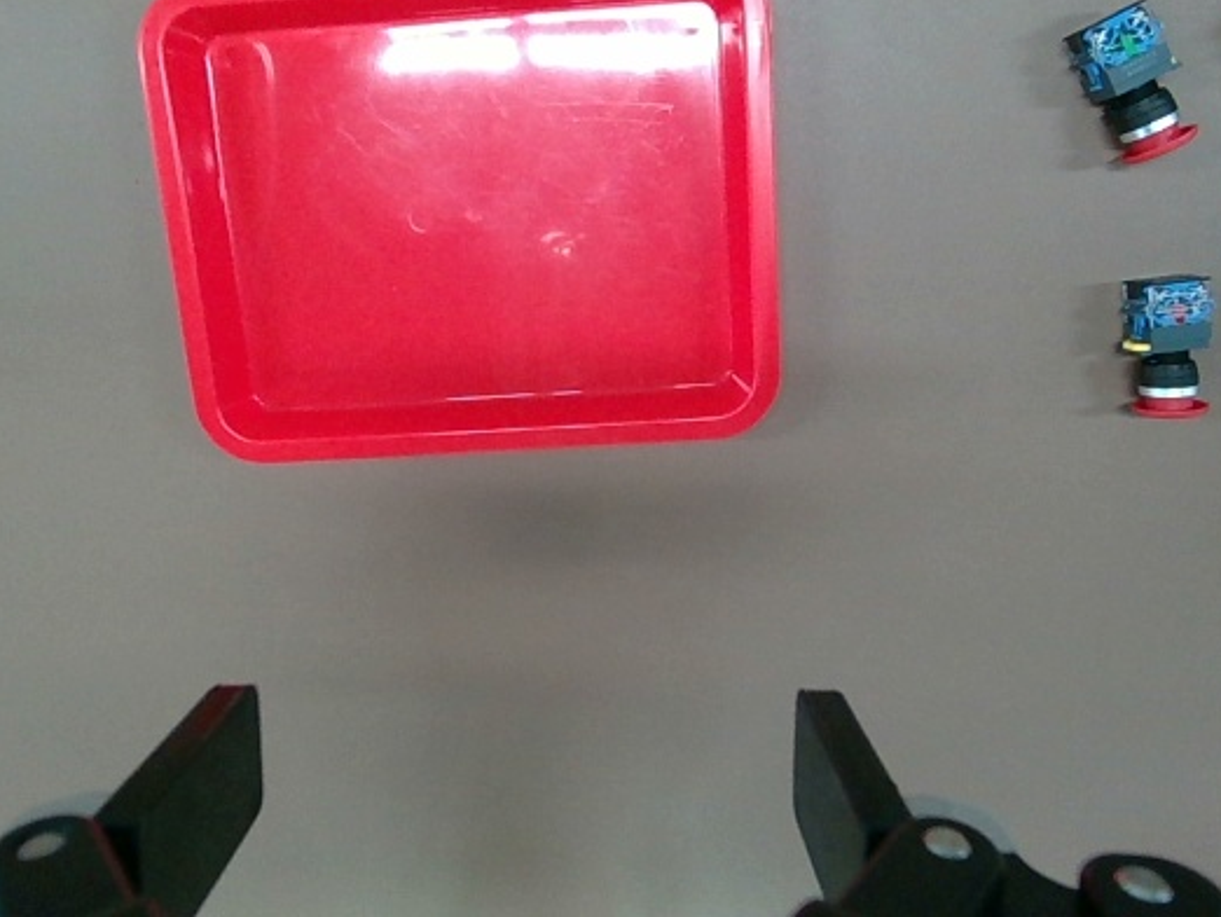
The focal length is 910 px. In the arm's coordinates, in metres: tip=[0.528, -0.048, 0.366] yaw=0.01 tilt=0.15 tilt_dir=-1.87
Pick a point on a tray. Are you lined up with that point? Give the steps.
Tray: pixel (468, 185)
Spot straight below the gripper: (598, 322)
Offset right in the picture ≈ -0.071 m
Offset up in the picture ≈ 0.079 m
Picture right, in the arm's axes = (cos(yaw), sin(yaw)) = (cos(0.01), sin(0.01)) = (1.000, 0.010)
Picture up, in the arm's axes = (-sin(yaw), cos(yaw)) = (-0.010, 1.000)
Move = offset right × picture right + offset up × picture up = -0.071 × (1.000, 0.010) + 0.079 × (-0.010, 1.000) = (-0.072, 0.078) m
Goal = tip + move = (0.528, -0.048) + (-0.072, 0.078) = (0.456, 0.030) m
Length of the move = √((-0.072)² + 0.078²) = 0.106 m
Lined up (within 0.02 m)? 0.106 ≥ 0.02, so no
